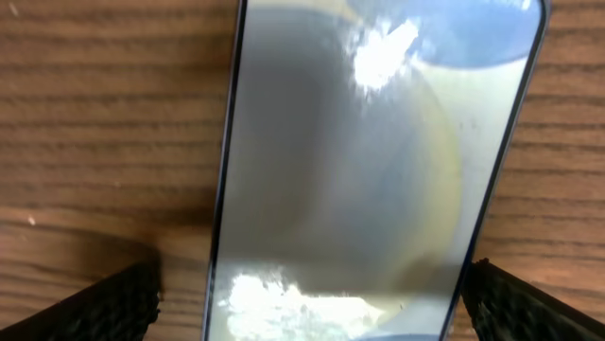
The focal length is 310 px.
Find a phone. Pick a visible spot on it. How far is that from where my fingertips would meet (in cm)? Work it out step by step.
Where the fingertips would meet: at (300, 280), depth ≈ 9.5 cm
Phone: at (379, 83), depth ≈ 8.5 cm
Ahead = object depth - fingertip depth = 8.5 - 9.5 = -1.0 cm
Right of the fingertips ≈ 2.2 cm
Down from the fingertips ≈ -5.8 cm
Straight-line distance = √(ahead² + right² + down²) = √((-1.0)² + 2.2² + (-5.8)²) = 6.3 cm
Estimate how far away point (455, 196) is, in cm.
9.4
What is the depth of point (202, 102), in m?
0.086
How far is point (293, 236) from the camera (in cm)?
9.5
